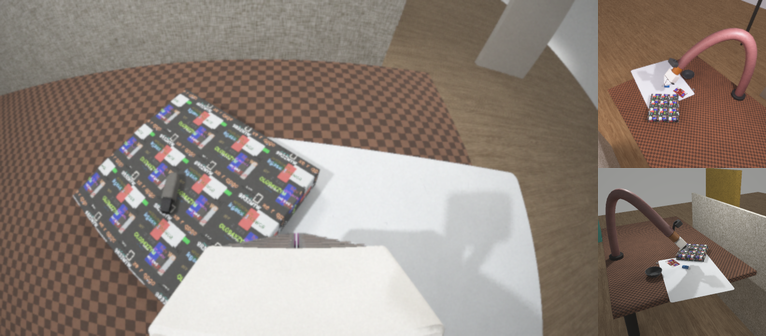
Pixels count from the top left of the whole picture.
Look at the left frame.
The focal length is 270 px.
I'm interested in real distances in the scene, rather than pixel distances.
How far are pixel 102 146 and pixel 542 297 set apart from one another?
1.72m

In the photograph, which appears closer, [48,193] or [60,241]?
[60,241]

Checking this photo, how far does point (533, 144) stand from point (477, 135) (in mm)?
607

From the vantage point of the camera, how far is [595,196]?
1.24 m

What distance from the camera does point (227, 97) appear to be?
1.045 ft

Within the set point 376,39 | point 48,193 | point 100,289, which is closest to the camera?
point 100,289

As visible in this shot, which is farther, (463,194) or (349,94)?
(349,94)

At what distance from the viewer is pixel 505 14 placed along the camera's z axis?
134.3cm

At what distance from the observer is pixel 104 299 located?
18.3 cm

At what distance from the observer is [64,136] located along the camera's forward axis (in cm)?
26.6

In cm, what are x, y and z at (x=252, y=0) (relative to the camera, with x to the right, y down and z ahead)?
(-8.9, -32.4, 44.7)

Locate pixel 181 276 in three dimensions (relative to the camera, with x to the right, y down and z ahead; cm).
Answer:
(-8.9, 8.2, 17.9)

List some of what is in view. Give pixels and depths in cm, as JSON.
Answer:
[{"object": "box", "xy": [210, 196], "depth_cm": 21.6}, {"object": "plug", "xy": [169, 193], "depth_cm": 20.2}]

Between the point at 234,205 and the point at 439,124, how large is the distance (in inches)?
11.24

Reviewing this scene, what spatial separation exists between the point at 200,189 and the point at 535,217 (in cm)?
169.2

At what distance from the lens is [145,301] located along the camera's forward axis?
190mm

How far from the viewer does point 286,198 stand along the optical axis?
22.2cm

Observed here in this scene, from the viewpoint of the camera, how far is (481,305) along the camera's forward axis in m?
0.21
